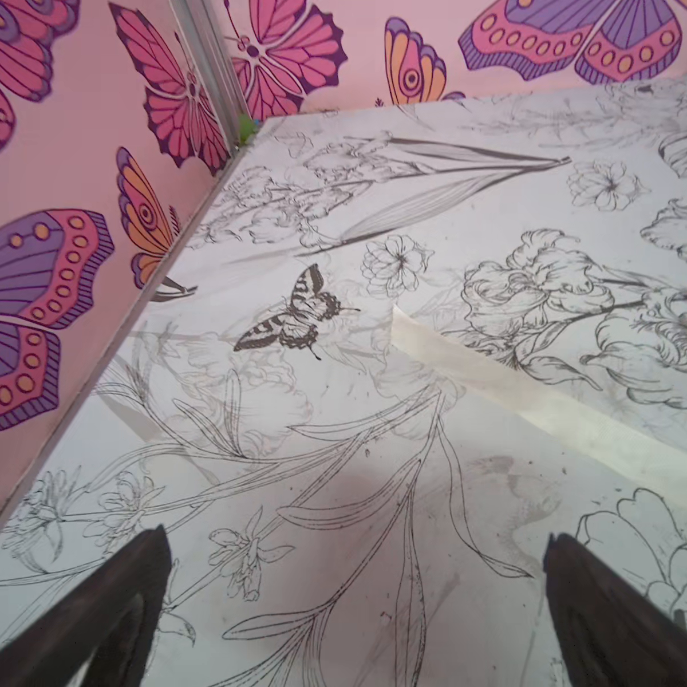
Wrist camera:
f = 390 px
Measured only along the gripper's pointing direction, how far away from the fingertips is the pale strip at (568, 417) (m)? 0.101 m
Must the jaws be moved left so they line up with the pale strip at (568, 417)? no
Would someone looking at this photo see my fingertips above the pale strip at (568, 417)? no
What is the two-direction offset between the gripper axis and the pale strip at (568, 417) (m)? right 0.116 m / down 0.039 m
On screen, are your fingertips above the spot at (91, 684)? yes
